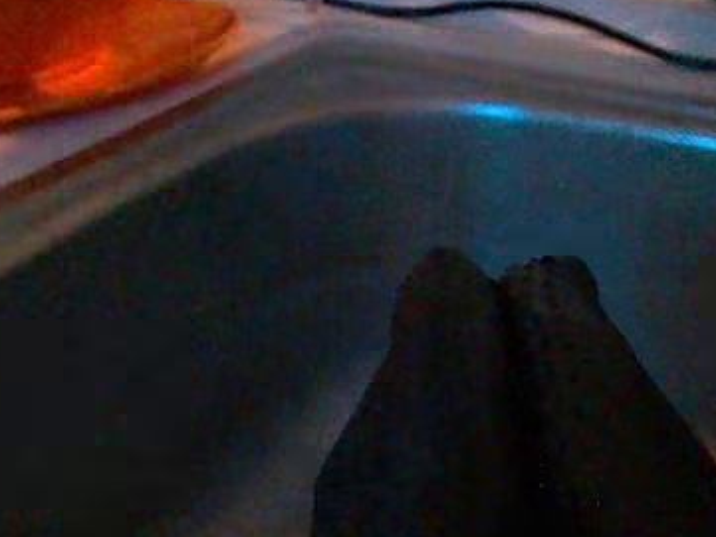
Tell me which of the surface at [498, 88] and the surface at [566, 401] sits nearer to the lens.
The surface at [566, 401] is the nearer one.
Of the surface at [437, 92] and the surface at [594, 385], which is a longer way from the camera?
The more distant is the surface at [437, 92].
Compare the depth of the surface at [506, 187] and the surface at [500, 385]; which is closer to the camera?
The surface at [500, 385] is the nearer one.
